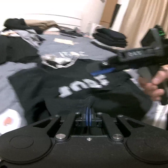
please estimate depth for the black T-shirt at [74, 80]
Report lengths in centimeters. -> 34.7 cm
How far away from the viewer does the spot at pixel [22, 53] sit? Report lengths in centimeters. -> 40.4 cm
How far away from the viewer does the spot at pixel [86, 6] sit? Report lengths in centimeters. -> 164.0 cm
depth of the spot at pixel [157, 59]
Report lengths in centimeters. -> 14.9 cm
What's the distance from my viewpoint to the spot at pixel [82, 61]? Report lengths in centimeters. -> 48.7 cm
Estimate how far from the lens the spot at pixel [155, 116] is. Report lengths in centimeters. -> 28.8 cm
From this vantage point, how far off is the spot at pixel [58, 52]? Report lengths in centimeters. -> 59.6 cm
